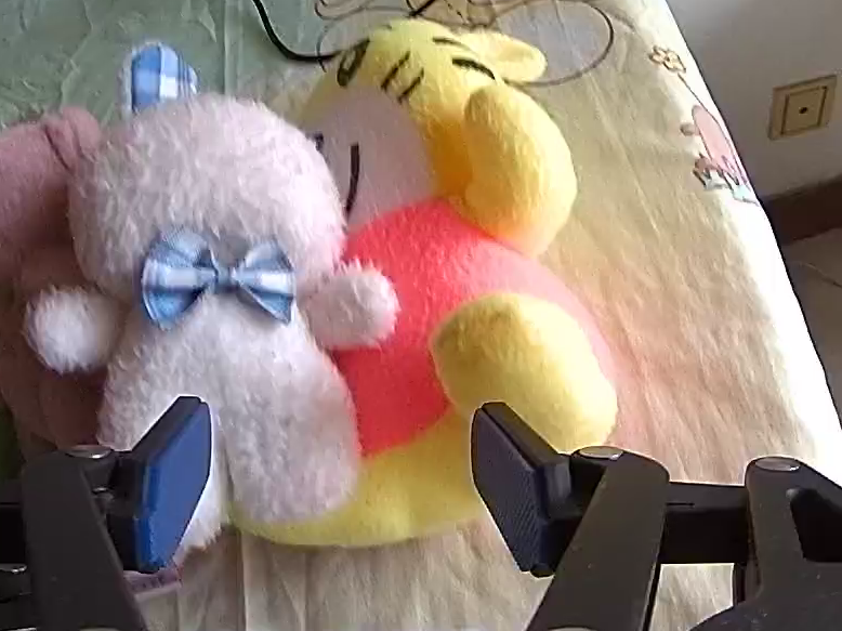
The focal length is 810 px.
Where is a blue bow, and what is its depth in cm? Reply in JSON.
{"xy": [180, 268], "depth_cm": 20.0}
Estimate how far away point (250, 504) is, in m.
0.190
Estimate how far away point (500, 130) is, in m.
0.216
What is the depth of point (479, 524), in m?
0.249
